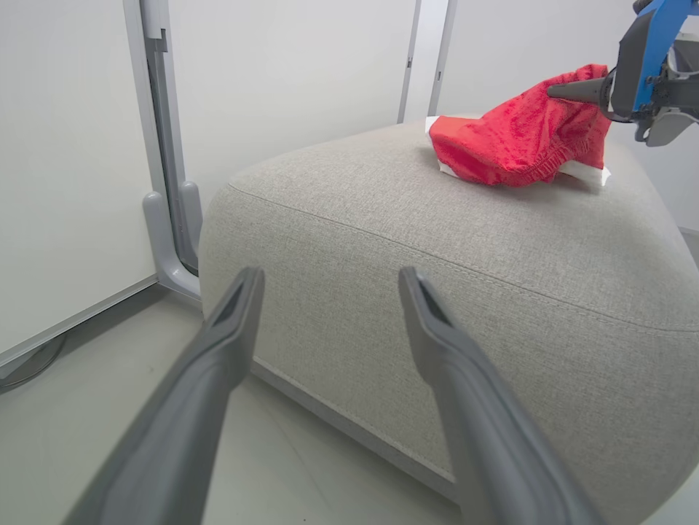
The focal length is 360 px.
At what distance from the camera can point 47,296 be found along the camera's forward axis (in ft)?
1.694

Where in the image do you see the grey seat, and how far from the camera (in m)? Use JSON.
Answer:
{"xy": [459, 256], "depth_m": 0.301}

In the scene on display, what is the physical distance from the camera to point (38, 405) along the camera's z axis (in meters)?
0.505

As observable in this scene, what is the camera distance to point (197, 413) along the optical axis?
0.065m

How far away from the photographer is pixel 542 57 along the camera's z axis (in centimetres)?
109.5

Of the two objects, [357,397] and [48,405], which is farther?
[48,405]

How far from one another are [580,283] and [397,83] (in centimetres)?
128.4

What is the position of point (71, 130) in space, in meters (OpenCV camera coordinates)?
(-0.392, -0.187, 0.473)

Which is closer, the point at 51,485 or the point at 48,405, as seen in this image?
the point at 51,485

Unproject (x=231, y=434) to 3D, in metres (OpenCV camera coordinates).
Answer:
(-0.167, 0.245, 0.500)

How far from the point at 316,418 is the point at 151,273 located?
420mm

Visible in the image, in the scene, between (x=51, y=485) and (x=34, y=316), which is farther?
(x=34, y=316)

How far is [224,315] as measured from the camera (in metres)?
0.084

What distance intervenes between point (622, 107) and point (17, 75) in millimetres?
640

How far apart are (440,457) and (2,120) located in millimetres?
635

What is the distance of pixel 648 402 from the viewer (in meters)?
0.242

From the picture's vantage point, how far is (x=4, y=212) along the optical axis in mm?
434

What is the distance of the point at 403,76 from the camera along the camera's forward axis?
1.368 meters
